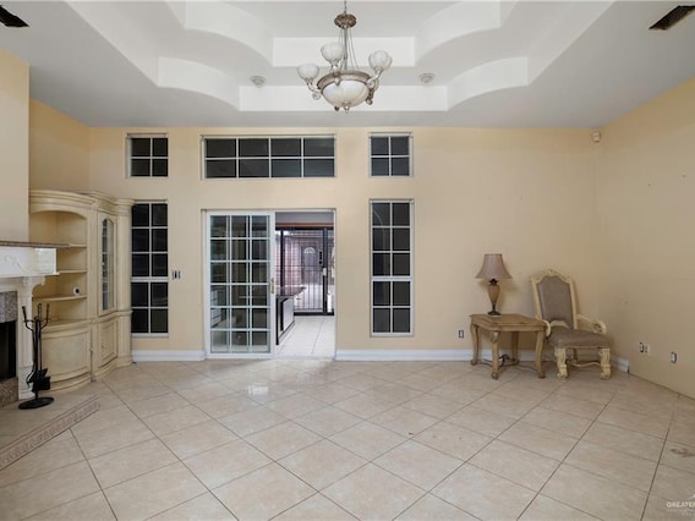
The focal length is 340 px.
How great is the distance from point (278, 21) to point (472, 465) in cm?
396

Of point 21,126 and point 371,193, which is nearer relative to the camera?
point 21,126

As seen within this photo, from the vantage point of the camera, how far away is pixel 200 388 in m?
3.56

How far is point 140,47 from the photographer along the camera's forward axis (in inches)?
121

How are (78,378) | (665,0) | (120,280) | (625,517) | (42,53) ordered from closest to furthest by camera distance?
(625,517) → (665,0) → (42,53) → (78,378) → (120,280)

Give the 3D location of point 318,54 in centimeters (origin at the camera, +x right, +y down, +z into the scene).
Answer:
(-29, -207, 338)

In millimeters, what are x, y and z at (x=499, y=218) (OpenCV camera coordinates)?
(2027, -561, 4500)

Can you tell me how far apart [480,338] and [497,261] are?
41.6 inches

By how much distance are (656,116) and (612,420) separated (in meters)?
3.22

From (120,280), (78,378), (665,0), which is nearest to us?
(665,0)

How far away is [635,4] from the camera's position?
7.63 feet

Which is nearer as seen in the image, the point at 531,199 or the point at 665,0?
the point at 665,0

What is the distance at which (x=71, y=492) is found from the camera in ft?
6.52

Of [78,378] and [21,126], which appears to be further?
[78,378]

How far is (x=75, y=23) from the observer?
8.22 ft

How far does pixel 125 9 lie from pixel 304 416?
3.69 metres

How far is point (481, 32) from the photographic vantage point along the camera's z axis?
9.89ft

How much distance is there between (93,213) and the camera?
12.3ft

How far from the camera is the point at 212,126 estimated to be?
4440mm

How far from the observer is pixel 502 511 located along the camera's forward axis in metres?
1.85

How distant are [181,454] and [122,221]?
3101 millimetres

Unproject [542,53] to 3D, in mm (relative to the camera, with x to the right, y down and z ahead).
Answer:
(1821, -1936, 3157)

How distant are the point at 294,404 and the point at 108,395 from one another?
191 cm
